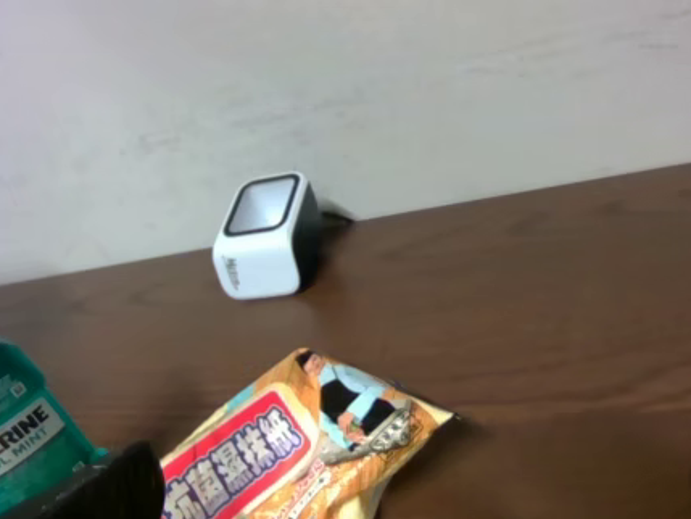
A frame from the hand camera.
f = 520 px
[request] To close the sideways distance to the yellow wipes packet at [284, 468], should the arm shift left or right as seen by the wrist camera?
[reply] left
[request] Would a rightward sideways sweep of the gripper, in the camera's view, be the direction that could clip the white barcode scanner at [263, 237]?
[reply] no
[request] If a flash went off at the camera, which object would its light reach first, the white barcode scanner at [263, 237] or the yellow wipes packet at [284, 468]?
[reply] the yellow wipes packet
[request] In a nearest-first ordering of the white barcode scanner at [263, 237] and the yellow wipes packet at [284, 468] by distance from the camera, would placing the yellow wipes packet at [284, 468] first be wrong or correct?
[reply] correct
